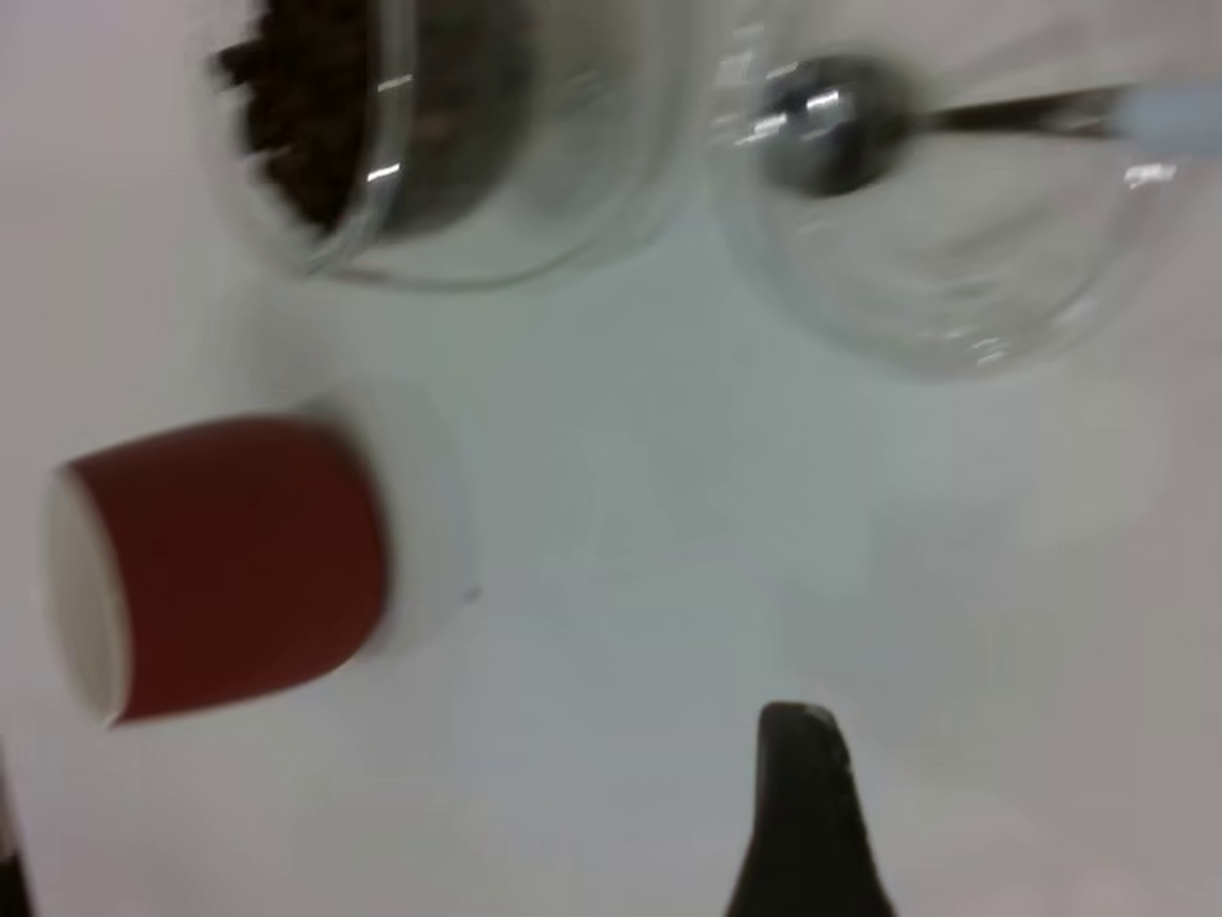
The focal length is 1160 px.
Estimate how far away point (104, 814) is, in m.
0.69
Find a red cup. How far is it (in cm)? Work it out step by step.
Position in the image: (220, 562)
Edges: (46, 603), (386, 523)
Apparent size = √((386 - 46)² + (603 - 523)²) = 349 px
Real size ≈ 11.4 cm
Distance from the camera = focal length × real size / apparent size = 1160 × 11.4 / 349 = 37.9 cm
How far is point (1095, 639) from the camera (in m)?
0.21
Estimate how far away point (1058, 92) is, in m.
0.20
